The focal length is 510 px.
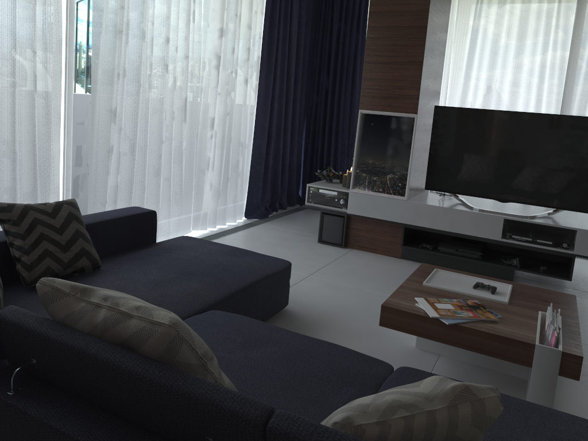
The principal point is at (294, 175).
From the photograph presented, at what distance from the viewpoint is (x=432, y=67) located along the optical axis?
4.33 meters

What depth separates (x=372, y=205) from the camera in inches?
168

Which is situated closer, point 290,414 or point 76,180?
point 290,414

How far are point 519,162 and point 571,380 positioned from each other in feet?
6.14

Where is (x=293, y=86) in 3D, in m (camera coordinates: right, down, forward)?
(0.00, -1.00, 5.73)

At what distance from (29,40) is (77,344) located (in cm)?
228

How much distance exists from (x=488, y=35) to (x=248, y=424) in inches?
201

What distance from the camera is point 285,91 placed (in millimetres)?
5448

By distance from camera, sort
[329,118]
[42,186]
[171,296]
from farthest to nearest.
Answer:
[329,118] > [42,186] > [171,296]

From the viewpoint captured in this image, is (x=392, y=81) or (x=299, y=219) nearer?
(x=392, y=81)

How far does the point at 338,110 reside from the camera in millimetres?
5914

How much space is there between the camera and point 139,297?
2.15 m

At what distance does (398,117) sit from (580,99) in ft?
6.57

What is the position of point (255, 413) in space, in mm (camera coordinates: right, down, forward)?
(-74, 460, 980)

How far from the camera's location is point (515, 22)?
16.7 ft

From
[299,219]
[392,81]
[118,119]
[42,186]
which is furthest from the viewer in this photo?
[299,219]

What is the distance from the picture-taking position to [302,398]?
155 centimetres

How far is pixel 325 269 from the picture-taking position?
12.5ft

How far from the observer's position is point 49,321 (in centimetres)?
128

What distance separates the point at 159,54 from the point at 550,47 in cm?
372

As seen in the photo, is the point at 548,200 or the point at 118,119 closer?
the point at 118,119

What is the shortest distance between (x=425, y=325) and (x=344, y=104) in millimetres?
3939

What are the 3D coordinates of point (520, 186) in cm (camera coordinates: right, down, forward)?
(175, 9, 392)
